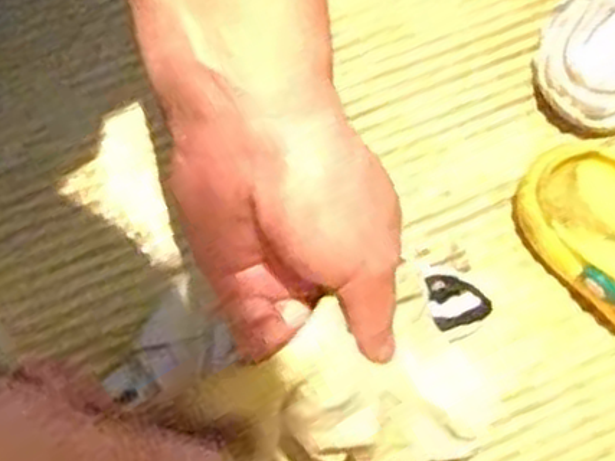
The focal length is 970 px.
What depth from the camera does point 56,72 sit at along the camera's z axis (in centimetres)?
52.8

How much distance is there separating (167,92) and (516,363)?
273 millimetres

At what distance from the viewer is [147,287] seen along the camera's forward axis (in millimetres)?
516

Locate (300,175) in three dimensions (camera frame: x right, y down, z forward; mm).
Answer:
(-3, -19, 322)

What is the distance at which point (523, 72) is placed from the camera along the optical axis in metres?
0.574

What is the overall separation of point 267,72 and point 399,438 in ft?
0.636

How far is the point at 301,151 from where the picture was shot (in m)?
0.320

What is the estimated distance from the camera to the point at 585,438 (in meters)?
0.503

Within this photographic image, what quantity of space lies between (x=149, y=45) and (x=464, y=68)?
11.95 inches

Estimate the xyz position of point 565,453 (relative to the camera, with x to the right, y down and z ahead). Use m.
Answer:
(0.131, 0.112, 0.500)

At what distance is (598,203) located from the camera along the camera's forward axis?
52.4 centimetres

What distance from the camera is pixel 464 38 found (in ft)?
1.947

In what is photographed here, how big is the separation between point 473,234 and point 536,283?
1.70 inches

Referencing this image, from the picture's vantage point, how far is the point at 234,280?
36.7 centimetres

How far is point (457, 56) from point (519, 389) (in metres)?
0.205

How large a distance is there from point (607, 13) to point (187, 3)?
1.017ft

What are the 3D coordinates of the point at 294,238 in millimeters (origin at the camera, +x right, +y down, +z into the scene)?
(-5, 2, 335)

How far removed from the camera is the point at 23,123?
0.527 m
